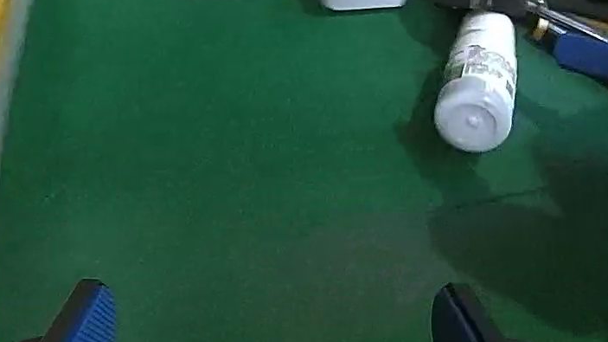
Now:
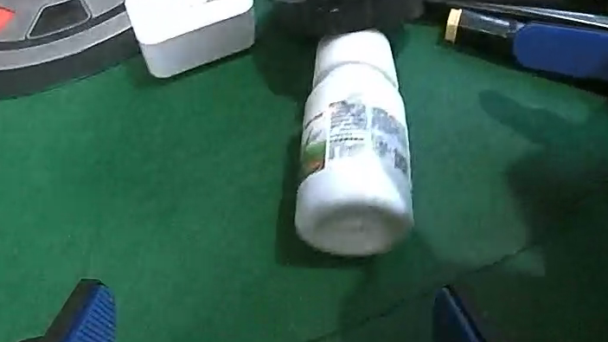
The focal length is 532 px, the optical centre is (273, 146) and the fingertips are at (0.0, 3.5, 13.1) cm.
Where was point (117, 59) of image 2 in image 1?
out of view
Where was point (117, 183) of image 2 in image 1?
[293, 73]
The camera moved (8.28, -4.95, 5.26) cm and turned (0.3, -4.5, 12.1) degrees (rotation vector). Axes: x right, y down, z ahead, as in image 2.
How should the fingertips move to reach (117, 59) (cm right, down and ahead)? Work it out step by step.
In image 1: out of view, so can't triangulate
Depth: about 23.4 cm
Right of the camera: about -7.1 cm
Down from the camera: about -4.0 cm
Offset = (right, down, depth) - fingertips = (-7.1, -4.0, 23.4) - (0.0, 3.5, 13.1) = (-7.1, -7.5, 10.3) cm
Would the fingertips close on that exact spot? no
